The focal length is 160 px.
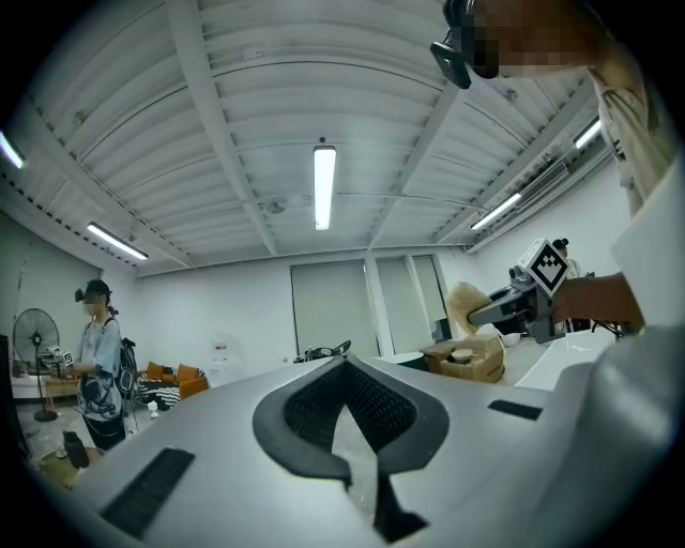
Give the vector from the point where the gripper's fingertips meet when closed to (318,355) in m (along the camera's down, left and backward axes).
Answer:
(1.207, 0.387, -2.225)

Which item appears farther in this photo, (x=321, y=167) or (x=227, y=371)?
(x=227, y=371)

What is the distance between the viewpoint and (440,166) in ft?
5.731

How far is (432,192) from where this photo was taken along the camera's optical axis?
224.1cm

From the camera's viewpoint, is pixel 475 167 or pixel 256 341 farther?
pixel 256 341

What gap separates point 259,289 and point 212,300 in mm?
1058

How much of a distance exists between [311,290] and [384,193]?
229.9 cm

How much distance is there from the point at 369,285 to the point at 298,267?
5.303 feet

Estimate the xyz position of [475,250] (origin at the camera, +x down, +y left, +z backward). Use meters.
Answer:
(-0.757, -4.179, -4.198)

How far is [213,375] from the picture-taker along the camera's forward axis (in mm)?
2015

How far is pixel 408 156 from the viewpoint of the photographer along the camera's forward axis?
162.3 cm

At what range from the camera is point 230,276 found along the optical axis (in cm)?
301.1

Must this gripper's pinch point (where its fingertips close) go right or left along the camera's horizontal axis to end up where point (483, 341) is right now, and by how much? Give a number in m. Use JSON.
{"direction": "right", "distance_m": 1.966}

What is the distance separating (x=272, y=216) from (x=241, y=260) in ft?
4.288

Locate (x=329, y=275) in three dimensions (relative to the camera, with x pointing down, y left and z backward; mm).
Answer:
(14, 301, -3507)

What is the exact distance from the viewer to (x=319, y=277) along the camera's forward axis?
3.451m

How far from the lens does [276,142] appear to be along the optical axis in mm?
1263

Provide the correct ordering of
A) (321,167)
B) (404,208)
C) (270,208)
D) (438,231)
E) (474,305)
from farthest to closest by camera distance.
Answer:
(438,231) > (404,208) > (270,208) > (321,167) > (474,305)

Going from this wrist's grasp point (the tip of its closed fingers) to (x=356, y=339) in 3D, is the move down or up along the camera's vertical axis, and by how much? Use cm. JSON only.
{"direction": "down", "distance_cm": 127.3}

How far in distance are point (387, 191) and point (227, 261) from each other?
3257 mm

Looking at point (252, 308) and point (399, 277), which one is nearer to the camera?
point (252, 308)

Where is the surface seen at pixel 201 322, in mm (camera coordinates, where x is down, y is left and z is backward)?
(969, 2856, -2576)

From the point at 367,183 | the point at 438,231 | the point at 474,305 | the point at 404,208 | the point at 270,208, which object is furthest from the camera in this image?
the point at 438,231

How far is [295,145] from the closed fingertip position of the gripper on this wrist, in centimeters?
189.6

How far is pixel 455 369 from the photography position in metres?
1.778

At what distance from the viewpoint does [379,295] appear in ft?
11.004

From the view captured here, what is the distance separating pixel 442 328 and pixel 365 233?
299.6 cm
